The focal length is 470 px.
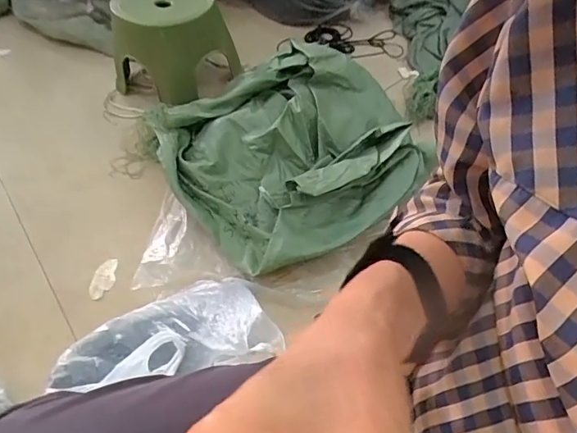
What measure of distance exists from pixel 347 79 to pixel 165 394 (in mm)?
863

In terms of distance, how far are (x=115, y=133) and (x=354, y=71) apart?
0.60m

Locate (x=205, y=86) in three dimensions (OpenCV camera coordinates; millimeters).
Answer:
(-243, -381, 1381)

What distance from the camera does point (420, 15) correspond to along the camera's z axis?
1.33 m

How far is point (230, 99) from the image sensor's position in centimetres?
101.3

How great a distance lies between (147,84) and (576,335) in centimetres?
127.1

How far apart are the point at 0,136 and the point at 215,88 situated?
58.1cm

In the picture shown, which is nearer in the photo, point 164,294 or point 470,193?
point 470,193

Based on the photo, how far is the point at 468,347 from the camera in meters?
0.28

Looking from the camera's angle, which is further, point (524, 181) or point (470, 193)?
point (470, 193)

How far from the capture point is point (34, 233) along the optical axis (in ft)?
3.08

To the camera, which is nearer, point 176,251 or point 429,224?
point 429,224

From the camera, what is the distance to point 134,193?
3.518 ft

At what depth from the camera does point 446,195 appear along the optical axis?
30.6 cm

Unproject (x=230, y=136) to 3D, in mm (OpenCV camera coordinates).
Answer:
(-121, -168, 985)

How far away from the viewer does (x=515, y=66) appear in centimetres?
19.9

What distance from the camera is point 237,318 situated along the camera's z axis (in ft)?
2.08

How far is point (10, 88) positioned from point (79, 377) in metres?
0.99

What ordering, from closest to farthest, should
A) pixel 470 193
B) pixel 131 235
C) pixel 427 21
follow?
1. pixel 470 193
2. pixel 131 235
3. pixel 427 21

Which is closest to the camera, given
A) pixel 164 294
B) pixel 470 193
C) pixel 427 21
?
pixel 470 193

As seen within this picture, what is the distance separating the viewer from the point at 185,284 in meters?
0.87

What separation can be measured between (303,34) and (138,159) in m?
0.66

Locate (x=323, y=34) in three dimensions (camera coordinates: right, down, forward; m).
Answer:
(0.105, -0.547, 1.400)
